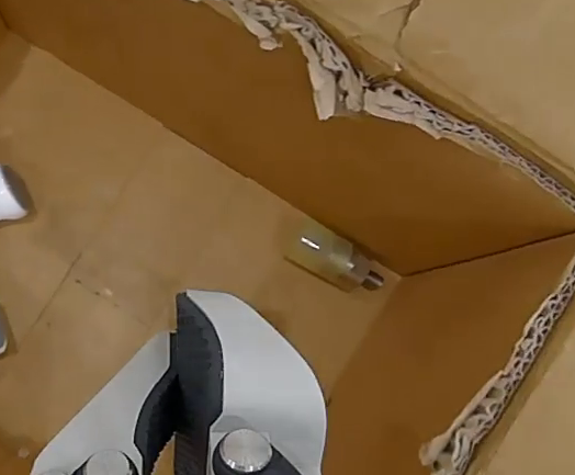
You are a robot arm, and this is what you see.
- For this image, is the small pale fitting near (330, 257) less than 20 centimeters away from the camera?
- no
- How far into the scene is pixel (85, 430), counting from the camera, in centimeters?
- 8.7 centimeters, roughly.
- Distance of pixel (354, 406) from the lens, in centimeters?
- About 27.7 centimeters.
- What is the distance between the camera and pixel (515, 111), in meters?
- Around 0.181 meters.
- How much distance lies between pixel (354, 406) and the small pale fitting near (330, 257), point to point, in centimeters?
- Looks like 9.2 centimeters.
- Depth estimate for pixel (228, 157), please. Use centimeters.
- About 32.5 centimeters from the camera.
